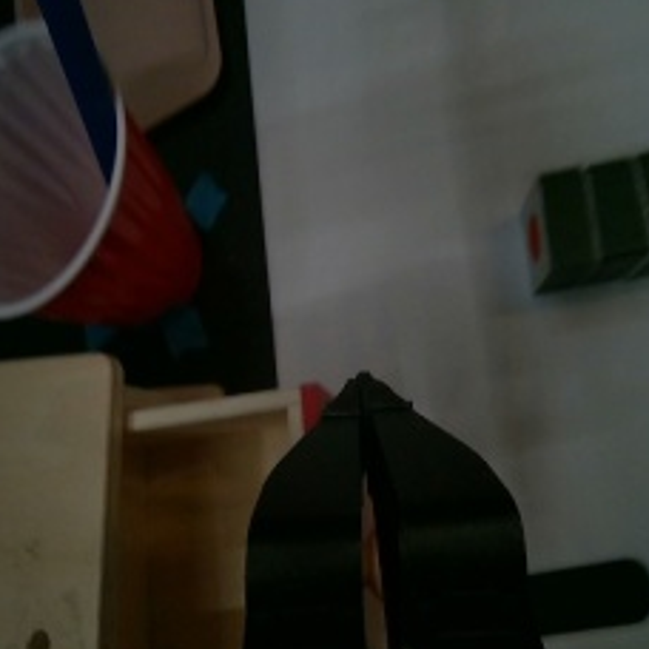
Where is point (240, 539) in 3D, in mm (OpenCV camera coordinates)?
(-44, 84, 230)

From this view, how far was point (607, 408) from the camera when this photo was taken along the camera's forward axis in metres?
0.205

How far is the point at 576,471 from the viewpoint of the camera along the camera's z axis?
0.670 feet

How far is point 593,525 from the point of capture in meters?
0.200

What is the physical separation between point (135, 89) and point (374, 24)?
16.0 centimetres

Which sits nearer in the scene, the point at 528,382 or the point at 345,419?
the point at 345,419

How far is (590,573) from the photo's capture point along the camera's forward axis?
7.75 inches

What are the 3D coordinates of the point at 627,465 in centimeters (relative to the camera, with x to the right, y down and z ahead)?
(14.3, 5.0, 20.0)

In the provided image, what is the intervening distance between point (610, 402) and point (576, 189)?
7.9 cm

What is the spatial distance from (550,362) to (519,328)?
19 mm

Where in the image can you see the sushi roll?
[627, 212]

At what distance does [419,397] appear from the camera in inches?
8.77

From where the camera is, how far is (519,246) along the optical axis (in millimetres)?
225

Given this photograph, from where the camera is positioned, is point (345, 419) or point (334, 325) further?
point (334, 325)

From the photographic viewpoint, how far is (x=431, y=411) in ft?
0.724

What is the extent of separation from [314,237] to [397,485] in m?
0.171

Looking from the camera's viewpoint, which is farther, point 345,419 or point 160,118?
point 160,118

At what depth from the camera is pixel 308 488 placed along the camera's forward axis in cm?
8.4
